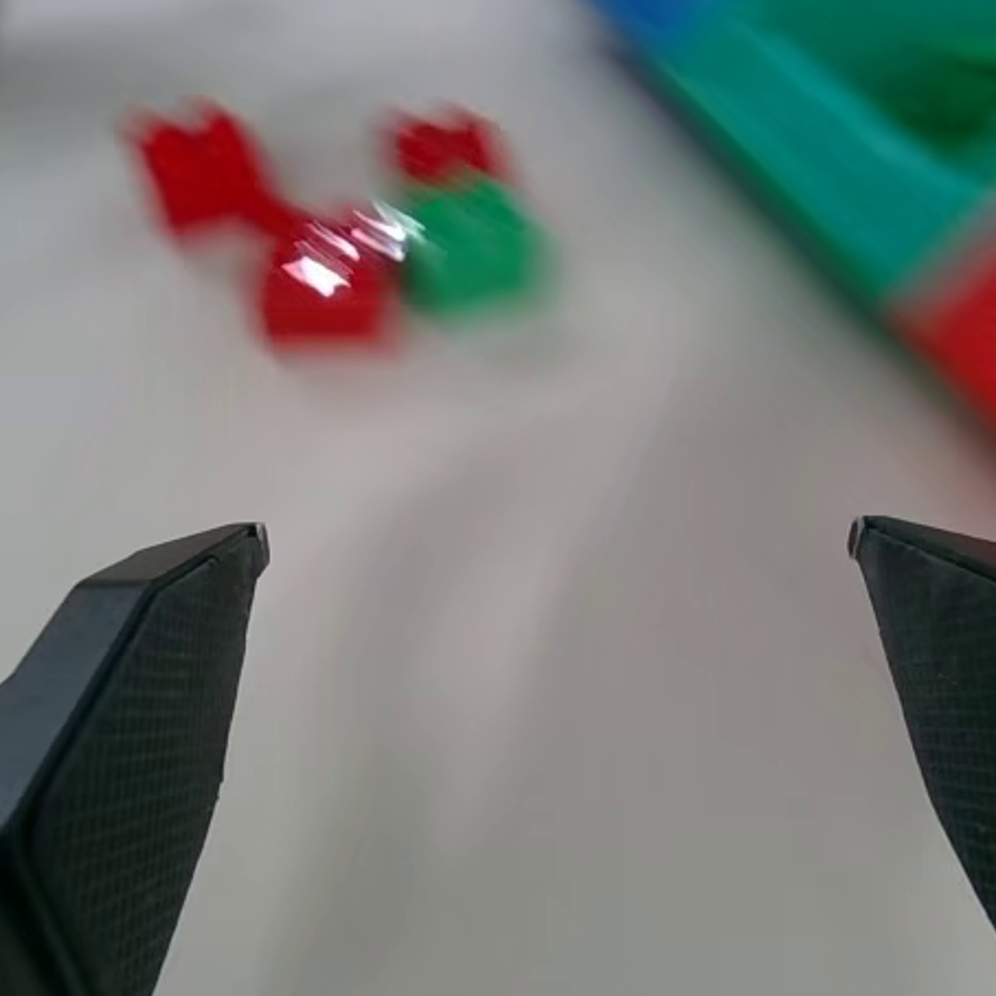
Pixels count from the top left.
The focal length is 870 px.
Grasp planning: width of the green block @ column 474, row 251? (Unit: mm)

35 millimetres

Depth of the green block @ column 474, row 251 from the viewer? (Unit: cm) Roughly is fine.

22 centimetres

